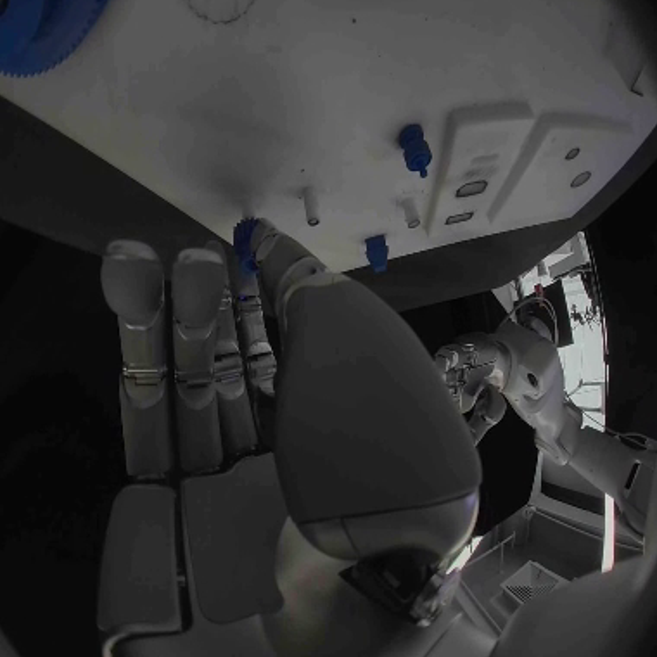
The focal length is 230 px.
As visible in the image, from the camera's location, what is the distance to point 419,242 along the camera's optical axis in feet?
0.765

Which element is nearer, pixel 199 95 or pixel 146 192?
pixel 199 95

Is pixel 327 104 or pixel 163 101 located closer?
pixel 163 101

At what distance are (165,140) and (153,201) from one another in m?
0.045

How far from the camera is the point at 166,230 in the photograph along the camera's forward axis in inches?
5.30

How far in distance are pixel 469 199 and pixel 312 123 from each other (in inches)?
5.09

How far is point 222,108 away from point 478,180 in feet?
0.518

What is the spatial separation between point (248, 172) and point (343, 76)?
0.064 meters

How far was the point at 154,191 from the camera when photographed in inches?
3.88

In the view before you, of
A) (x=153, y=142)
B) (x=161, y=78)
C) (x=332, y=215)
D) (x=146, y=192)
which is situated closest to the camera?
(x=161, y=78)

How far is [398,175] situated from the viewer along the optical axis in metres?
0.134

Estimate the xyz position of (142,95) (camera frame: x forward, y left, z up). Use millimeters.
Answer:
(52, 69, 71)

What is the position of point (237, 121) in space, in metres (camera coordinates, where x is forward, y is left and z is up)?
(0.080, 0.038, 0.072)

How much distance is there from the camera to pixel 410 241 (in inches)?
9.03

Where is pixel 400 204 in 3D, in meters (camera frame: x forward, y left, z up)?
(0.166, -0.057, 0.075)

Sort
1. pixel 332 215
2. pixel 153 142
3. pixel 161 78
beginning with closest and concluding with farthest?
pixel 161 78 → pixel 153 142 → pixel 332 215

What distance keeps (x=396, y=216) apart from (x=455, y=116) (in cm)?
9.2

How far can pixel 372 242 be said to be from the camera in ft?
0.681

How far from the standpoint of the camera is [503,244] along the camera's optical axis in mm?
273

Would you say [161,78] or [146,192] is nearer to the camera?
[161,78]

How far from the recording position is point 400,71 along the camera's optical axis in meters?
0.071

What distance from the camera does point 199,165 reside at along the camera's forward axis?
3.74 inches

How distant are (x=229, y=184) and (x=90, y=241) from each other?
0.402ft
